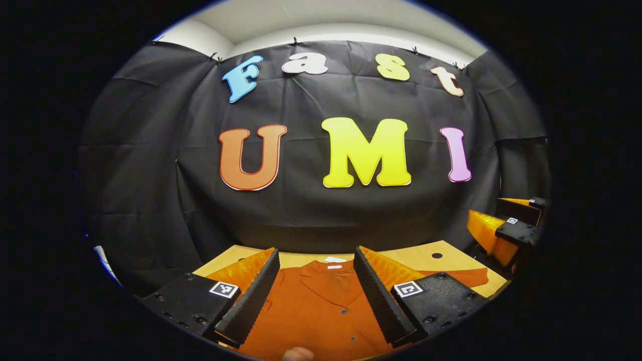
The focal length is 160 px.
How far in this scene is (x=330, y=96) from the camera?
58.5 centimetres

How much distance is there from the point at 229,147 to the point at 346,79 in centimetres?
63.6

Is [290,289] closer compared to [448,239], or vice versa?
[290,289]

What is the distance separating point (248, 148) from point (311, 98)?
0.358 metres

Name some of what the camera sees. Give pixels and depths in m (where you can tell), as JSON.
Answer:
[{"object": "black cloth wall", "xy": [311, 210], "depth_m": 0.606}, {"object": "rust-orange buttoned shirt", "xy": [321, 311]}, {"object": "wooden table", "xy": [416, 258], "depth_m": 0.521}]

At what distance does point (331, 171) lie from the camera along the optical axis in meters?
0.588

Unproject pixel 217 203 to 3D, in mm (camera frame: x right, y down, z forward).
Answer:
(-463, 94, 613)

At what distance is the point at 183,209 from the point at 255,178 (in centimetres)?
44.8

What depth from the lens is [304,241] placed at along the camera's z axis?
652 millimetres

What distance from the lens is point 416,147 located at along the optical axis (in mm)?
560

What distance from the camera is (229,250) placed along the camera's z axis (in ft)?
2.118

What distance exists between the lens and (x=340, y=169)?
1.920 ft

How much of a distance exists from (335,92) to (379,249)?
0.821 m

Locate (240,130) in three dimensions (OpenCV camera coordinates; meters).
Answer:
(-0.350, -0.274, 0.607)

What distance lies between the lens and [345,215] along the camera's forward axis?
1.970 ft

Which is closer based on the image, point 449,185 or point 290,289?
point 290,289

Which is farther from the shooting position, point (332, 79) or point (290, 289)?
point (332, 79)

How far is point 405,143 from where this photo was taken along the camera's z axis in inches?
22.13
